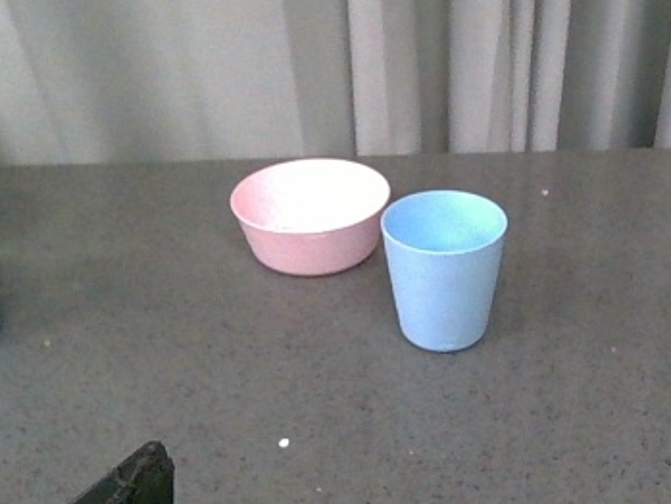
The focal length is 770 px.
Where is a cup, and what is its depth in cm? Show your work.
Pixel: (443, 231)
Edge pixels: (444, 191), (444, 351)
Size in the image = 351 - 191 = 160 px
Physical size: about 10.4 cm
Distance = focal length * physical size / size in the image = 770 * 10.4 / 160 = 50.0 cm
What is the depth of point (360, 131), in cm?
74.5
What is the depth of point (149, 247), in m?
0.605
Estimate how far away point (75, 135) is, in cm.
72.4
